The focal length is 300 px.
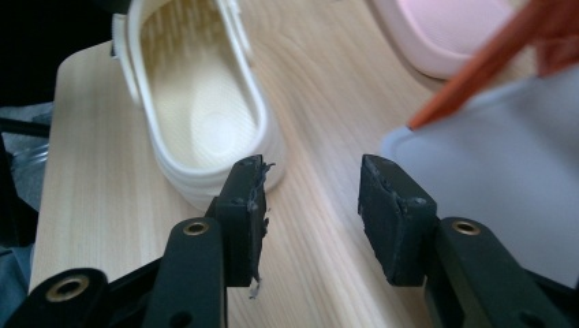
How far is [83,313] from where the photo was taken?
0.166 ft

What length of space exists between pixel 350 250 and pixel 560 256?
0.11 m

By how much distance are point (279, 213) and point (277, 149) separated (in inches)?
1.75

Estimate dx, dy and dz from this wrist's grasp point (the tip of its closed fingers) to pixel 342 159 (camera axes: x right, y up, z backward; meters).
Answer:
(0.031, 0.010, -0.108)

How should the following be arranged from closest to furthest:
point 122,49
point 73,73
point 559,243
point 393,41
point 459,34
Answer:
point 559,243, point 122,49, point 459,34, point 393,41, point 73,73

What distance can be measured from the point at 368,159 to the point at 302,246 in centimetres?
10.6

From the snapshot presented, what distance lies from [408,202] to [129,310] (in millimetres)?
68

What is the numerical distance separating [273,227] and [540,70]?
223mm

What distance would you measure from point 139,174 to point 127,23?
11.2 centimetres

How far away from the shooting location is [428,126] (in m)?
0.21

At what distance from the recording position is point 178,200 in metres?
0.22

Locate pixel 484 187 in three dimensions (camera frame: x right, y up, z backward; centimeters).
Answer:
(12.3, -1.5, -18.6)

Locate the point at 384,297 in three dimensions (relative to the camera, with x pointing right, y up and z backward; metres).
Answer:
(0.055, -0.077, -0.169)

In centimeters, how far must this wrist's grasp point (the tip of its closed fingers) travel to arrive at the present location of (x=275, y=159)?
9.6

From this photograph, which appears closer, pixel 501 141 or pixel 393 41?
pixel 501 141

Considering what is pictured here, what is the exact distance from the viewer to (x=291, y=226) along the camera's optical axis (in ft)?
0.65

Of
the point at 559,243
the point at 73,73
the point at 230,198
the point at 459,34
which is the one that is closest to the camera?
the point at 230,198

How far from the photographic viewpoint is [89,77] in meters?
0.32

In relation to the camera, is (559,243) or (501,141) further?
(501,141)

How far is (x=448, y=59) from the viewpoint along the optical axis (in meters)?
0.22

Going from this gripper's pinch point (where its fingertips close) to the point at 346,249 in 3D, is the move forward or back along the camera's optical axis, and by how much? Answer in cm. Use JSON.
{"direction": "forward", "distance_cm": 7.4}

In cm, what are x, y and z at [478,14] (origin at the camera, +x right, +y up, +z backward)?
(15.2, 11.9, -23.5)

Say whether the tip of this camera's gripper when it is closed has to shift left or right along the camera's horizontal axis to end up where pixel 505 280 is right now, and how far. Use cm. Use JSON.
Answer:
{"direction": "right", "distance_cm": 3.1}

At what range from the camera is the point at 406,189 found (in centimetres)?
8.0

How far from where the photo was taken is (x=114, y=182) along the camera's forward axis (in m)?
0.24

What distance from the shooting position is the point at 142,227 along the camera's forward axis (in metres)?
0.21

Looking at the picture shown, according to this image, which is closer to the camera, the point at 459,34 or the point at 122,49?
the point at 122,49
